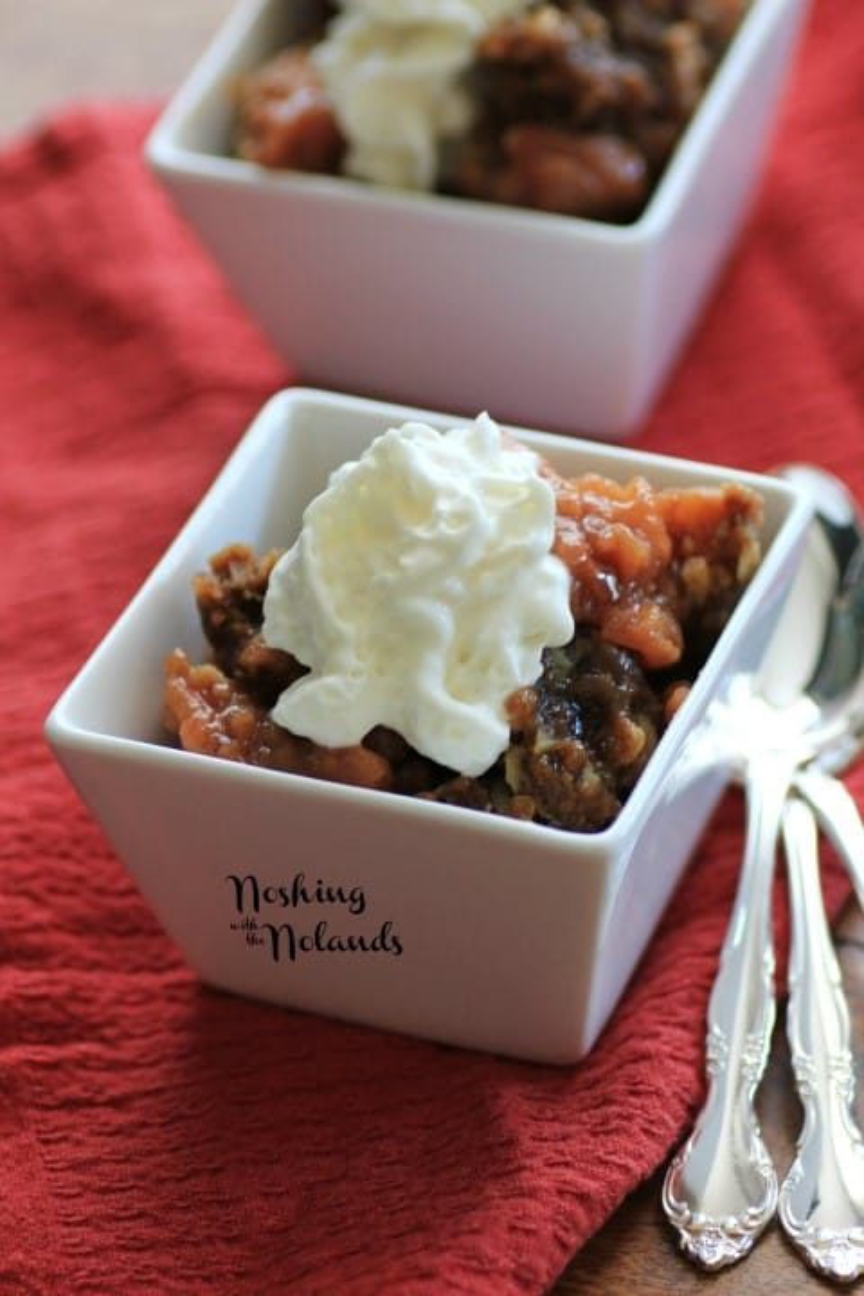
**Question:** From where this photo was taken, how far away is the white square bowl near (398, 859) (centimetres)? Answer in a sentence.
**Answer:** Relative to the camera, the white square bowl near (398, 859) sits at a depth of 48.1 centimeters.

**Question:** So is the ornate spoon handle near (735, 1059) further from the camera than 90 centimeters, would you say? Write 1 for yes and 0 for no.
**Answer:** 0

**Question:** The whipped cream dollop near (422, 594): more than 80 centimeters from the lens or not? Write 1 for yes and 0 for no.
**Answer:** 0

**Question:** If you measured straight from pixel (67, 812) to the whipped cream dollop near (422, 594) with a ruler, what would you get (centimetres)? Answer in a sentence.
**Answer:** As the crow flies, pixel (67, 812) to the whipped cream dollop near (422, 594) is 11.7 centimeters.

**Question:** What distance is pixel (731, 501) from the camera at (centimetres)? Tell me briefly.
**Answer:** The image puts pixel (731, 501) at a depth of 51.1 centimeters.

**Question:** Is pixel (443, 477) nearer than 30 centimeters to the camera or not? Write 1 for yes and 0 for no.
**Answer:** 0

